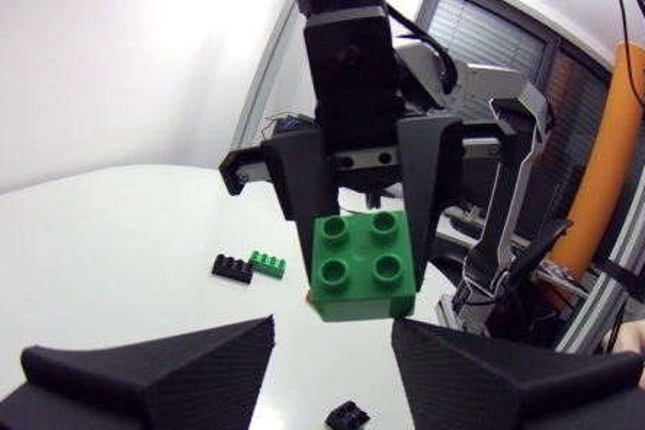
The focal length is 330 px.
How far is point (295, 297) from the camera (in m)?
0.516
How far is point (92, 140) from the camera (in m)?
0.649
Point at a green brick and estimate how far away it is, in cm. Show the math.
Location: (362, 268)
Opposite edges: (357, 214), (366, 318)
Apparent size = √((366 - 357)² + (318 - 214)²) = 104 px
True size ≈ 3.4 cm
Depth = focal length × true size / apparent size = 330 × 3.4 / 104 = 10.8 cm
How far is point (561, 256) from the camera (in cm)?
208.8
